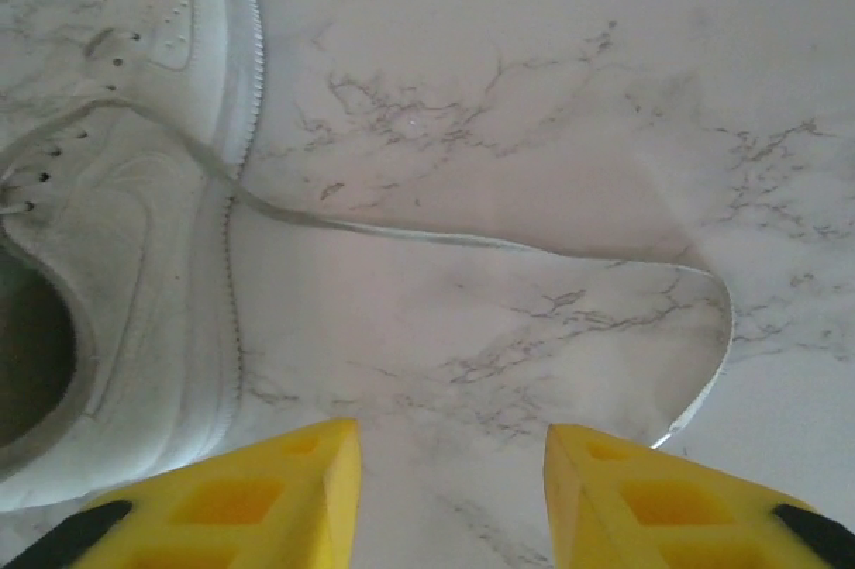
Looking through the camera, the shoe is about 22.8 centimeters away.
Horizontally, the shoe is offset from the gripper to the left.
